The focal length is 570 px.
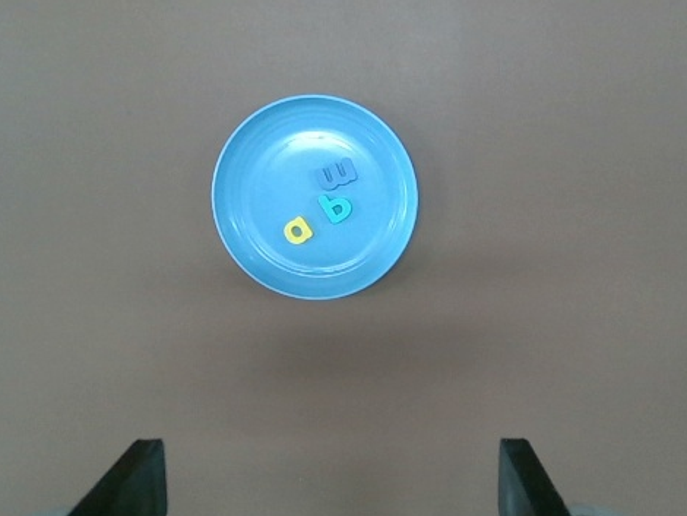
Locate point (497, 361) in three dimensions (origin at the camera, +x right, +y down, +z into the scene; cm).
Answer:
(16.3, 11.0, 59.5)

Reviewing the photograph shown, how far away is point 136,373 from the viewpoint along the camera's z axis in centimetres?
61.6

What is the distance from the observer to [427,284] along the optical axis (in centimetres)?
58.1

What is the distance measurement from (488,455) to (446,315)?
16.8 centimetres

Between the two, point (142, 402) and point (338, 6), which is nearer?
point (338, 6)

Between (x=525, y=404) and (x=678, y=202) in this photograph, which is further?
(x=525, y=404)

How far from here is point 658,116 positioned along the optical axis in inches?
21.05

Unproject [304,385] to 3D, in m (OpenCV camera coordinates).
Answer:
(-0.040, 0.135, 0.610)

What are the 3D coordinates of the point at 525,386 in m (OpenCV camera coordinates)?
(0.195, 0.137, 0.600)

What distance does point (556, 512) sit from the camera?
11.5 cm

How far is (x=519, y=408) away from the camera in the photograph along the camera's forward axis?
1.986ft

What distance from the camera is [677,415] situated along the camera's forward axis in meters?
0.600

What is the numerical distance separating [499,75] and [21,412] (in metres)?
0.614

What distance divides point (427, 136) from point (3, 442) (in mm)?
563

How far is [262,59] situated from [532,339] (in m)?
0.394

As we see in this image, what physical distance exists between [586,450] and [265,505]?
1.181 feet

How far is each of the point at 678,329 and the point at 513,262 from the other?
193mm

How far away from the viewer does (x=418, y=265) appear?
22.72 inches

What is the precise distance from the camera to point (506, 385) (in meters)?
0.600

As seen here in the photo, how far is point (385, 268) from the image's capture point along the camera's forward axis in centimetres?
55.3

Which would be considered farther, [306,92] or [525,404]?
[525,404]
